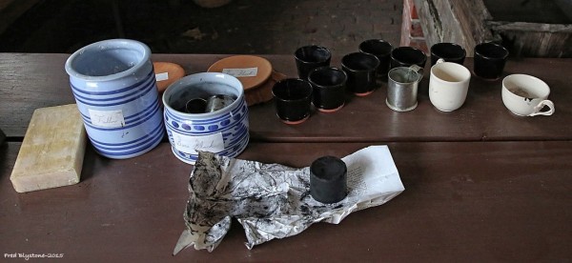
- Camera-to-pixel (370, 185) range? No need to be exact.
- 128 centimetres
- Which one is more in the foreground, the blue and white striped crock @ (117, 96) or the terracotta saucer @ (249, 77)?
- the blue and white striped crock
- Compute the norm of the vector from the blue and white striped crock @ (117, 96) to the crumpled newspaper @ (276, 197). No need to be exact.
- 30 centimetres
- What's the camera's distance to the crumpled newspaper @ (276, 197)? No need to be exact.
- 128 centimetres
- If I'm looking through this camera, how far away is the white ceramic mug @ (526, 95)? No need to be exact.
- 147 centimetres
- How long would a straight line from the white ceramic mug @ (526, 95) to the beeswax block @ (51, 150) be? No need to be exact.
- 84 centimetres
